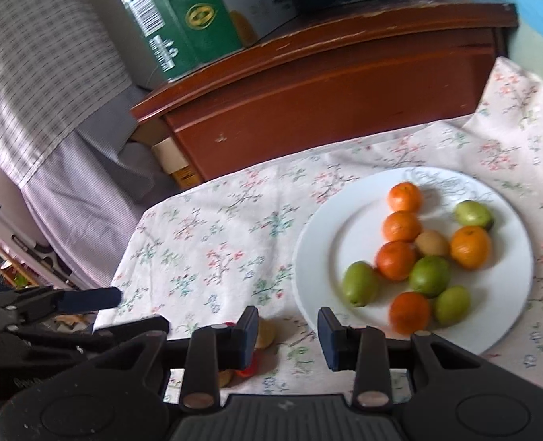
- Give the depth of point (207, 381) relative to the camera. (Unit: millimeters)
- 62 millimeters
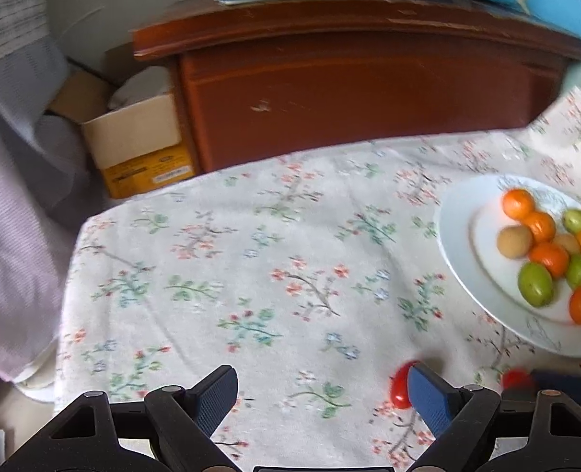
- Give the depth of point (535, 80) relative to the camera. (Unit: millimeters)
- 325 millimeters
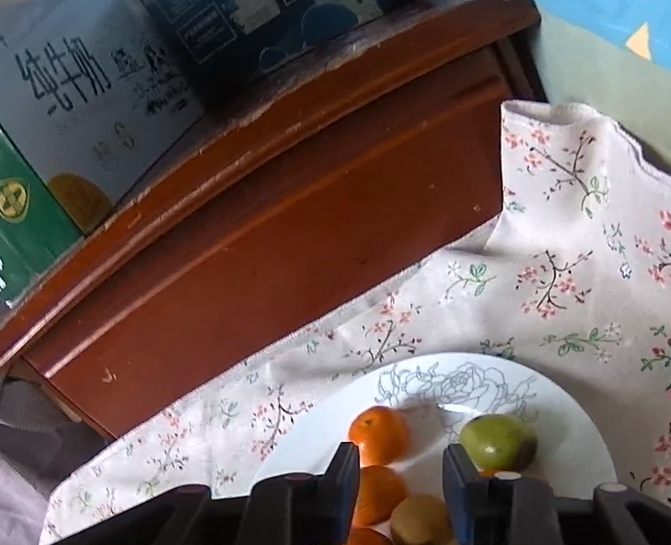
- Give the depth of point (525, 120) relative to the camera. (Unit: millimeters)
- 235 millimeters
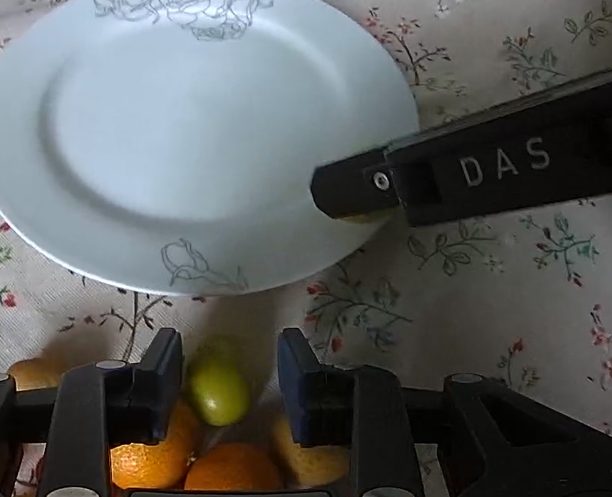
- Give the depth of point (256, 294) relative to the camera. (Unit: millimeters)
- 199 millimeters
